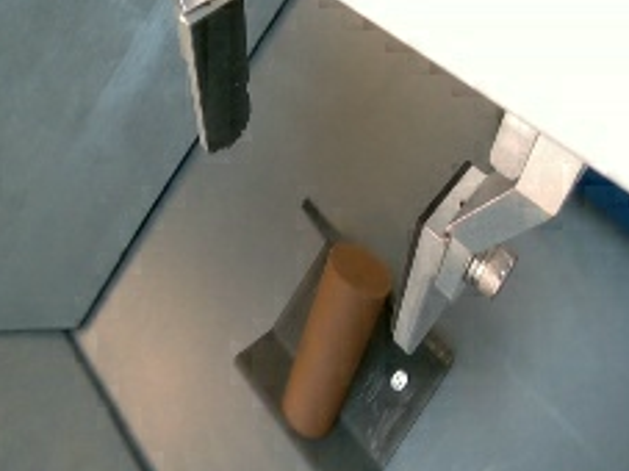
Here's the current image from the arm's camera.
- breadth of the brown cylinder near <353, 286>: 3.6 centimetres
